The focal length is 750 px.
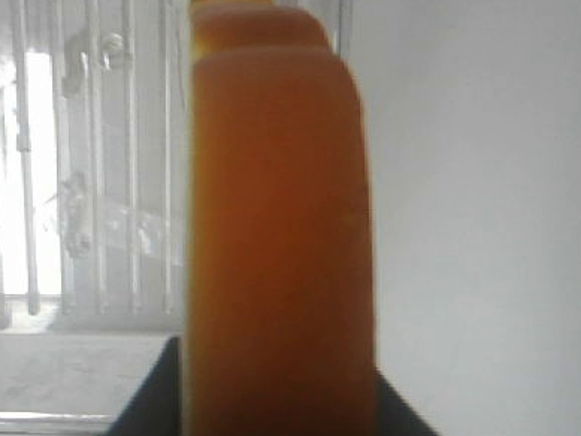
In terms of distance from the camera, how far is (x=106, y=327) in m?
0.25

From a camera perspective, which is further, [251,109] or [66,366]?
[66,366]

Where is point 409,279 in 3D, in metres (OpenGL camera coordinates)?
(0.040, -0.021, -0.257)

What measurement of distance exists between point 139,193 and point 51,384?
0.08 meters

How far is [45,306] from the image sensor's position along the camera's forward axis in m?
0.25

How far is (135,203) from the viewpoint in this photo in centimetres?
24.0

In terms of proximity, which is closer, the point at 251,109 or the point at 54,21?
the point at 251,109

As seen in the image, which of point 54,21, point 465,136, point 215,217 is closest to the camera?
point 215,217

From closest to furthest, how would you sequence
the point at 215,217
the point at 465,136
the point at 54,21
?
the point at 215,217
the point at 54,21
the point at 465,136

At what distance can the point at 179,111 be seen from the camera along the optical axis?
23.3cm

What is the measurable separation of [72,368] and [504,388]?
15.1cm

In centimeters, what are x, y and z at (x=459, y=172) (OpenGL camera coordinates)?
(5.5, 1.5, -24.7)

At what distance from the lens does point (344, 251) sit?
0.07 m

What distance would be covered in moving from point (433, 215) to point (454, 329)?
0.04 m

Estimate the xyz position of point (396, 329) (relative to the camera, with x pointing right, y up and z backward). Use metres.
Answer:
(0.036, -0.038, -0.261)

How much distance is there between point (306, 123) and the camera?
0.08m

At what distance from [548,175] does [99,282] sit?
15.2 centimetres

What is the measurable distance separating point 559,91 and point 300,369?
0.642 ft

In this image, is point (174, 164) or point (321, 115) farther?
point (174, 164)

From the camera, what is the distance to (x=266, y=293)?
0.07 metres

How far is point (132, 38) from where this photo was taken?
0.740 feet

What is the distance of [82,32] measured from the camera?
224 mm
